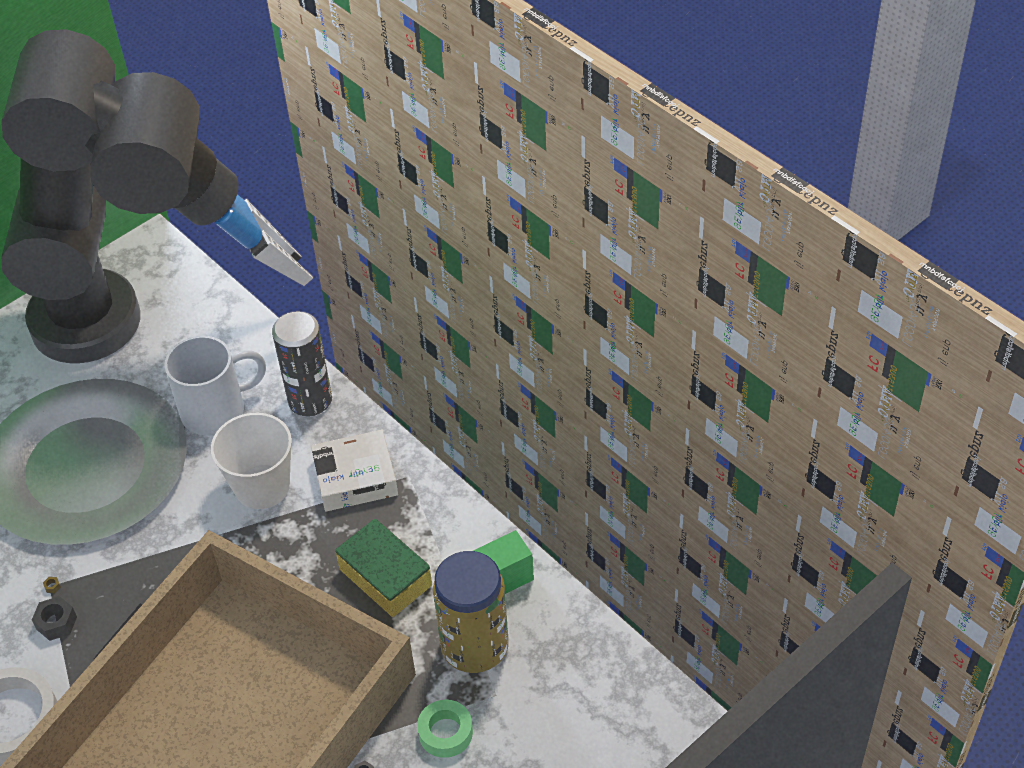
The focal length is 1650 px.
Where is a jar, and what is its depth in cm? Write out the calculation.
Pixel: (471, 611)
Opposite edges: (436, 614), (505, 609)
Apparent span = sqrt((505 - 436)**2 + (614 - 609)**2) = 69 px
Real span ~ 6.9 cm
Depth = focal length * real span / apparent span = 1650 * 6.9 / 69 = 165.0 cm
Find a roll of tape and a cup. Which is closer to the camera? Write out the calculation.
Roll of tape: pixel (449, 743), depth ~ 164.5 cm
Cup: pixel (253, 454), depth ~ 188.5 cm
Compare the depths: 164.5 < 188.5
Answer: roll of tape
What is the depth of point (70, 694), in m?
1.634
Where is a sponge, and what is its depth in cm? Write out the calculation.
Pixel: (384, 567)
Opposite edges: (351, 537), (417, 597)
Apparent span = sqrt((417 - 351)**2 + (597 - 537)**2) = 89 px
Real span ~ 9.7 cm
Depth = focal length * real span / apparent span = 1650 * 9.7 / 89 = 179.8 cm
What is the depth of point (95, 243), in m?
1.920
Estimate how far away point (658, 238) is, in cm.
172.8
